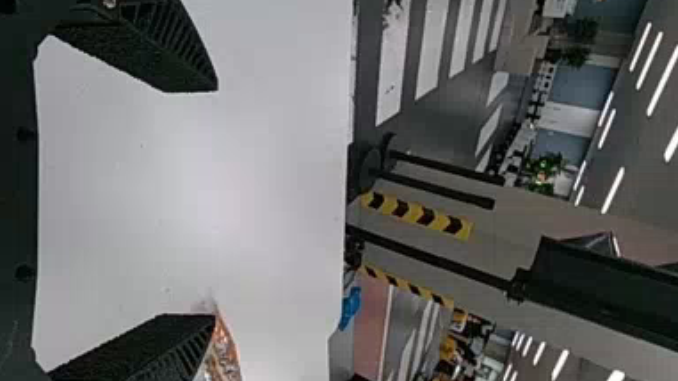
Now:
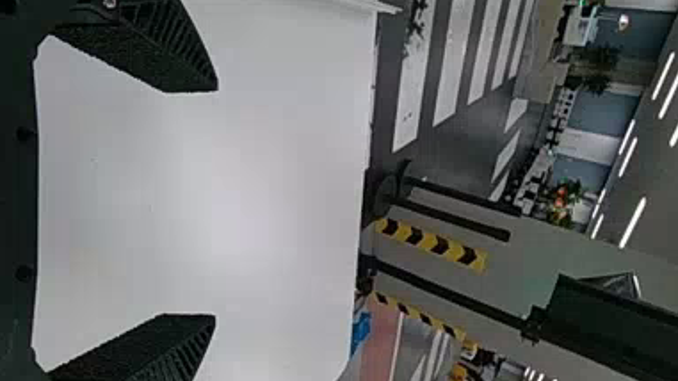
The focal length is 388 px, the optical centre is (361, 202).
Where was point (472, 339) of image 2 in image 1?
[460, 306]
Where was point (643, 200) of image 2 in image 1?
[621, 170]
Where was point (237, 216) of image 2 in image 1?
[225, 157]
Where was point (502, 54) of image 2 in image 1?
[482, 26]
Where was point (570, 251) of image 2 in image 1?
[551, 216]
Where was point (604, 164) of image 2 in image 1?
[584, 137]
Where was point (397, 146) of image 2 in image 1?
[380, 120]
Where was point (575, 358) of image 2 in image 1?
[559, 319]
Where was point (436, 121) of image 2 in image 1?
[419, 95]
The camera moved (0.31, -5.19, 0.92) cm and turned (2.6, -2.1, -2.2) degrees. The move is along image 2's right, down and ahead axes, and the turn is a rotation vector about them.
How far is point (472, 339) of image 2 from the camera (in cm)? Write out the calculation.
In image 1: (460, 306)
Lens distortion: small
Without the rotation = (460, 306) rotated by (-2.6, 2.1, 2.2) degrees = (472, 330)
Parallax in y = 330 - 339 = -9 px, too small to triangulate
Estimated depth ≈ 271.4 cm
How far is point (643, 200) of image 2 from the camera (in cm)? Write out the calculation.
In image 1: (621, 170)
Lens distortion: small
Without the rotation = (621, 170) rotated by (-2.6, 2.1, 2.2) degrees = (642, 198)
Parallax in y = 198 - 200 = -2 px, too small to triangulate
Estimated depth ≈ 750.2 cm
